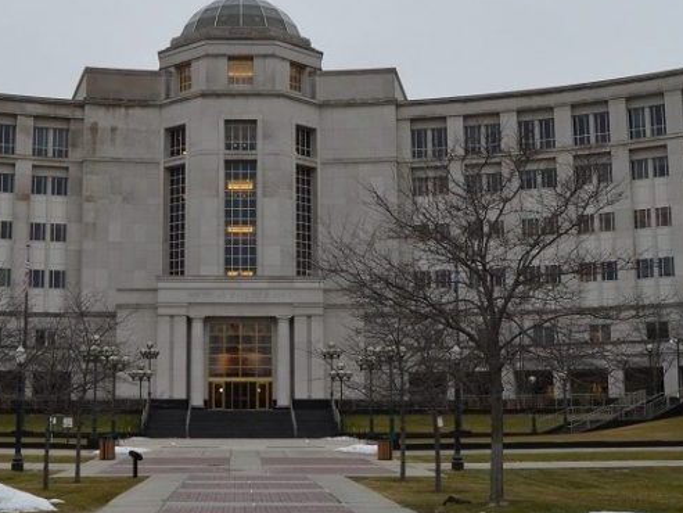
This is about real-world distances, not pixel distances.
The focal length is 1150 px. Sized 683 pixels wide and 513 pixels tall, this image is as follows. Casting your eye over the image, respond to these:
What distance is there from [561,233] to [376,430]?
47.9 m

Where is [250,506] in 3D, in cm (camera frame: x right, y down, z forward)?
(-215, 586, 2696)

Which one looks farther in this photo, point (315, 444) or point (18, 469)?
point (315, 444)

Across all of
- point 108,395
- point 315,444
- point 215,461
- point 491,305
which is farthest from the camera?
point 108,395

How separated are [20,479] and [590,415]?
2060 inches

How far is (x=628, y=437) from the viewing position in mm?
65796

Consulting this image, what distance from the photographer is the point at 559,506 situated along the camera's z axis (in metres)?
26.3

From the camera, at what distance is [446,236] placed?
94.0ft

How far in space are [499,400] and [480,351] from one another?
1.50m

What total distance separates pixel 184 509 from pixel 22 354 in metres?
12.1

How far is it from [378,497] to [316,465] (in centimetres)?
1658

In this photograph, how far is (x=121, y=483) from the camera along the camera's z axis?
34.0 m

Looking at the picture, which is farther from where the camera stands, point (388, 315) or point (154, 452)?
point (154, 452)

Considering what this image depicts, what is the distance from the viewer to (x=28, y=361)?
144 ft

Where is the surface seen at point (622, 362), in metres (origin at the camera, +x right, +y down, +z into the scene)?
(9.98, 3.78, 42.35)

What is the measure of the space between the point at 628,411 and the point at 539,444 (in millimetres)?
20389

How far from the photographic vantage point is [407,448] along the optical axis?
58883 mm

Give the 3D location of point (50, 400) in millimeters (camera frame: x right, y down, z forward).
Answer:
(-10846, 5372, 42109)

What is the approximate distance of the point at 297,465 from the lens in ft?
151

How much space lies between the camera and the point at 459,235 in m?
32.0

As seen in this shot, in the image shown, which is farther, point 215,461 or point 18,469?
point 215,461

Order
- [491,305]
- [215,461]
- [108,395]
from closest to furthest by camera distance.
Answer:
[491,305]
[215,461]
[108,395]

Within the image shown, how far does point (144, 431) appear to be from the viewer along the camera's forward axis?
7496 cm
